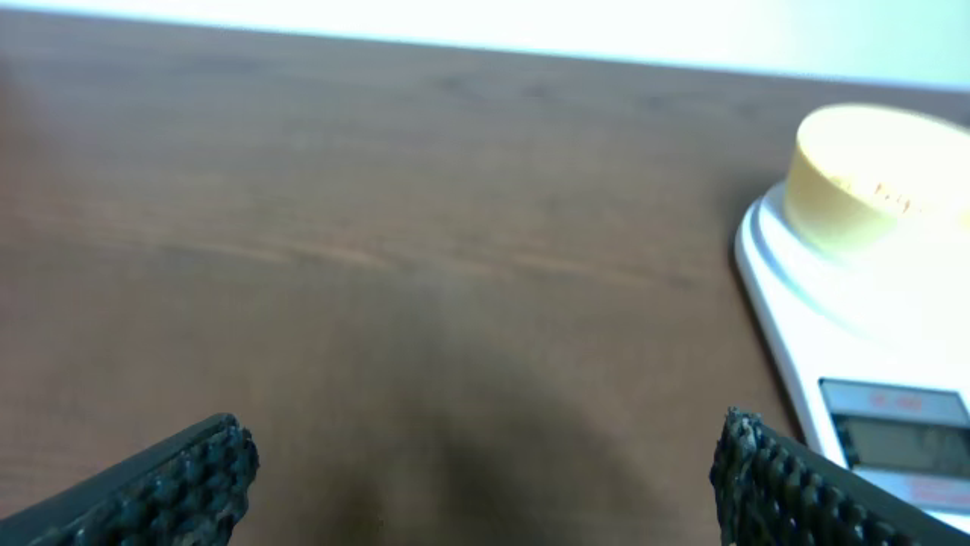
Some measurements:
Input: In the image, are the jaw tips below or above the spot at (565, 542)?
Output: In the image, the jaw tips are above the spot at (565, 542).
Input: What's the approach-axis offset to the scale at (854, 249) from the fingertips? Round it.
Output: It's 0.15 metres.
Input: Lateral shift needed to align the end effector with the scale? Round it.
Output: From here, 0.18 metres to the right.
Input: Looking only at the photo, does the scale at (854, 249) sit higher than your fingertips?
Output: Yes.
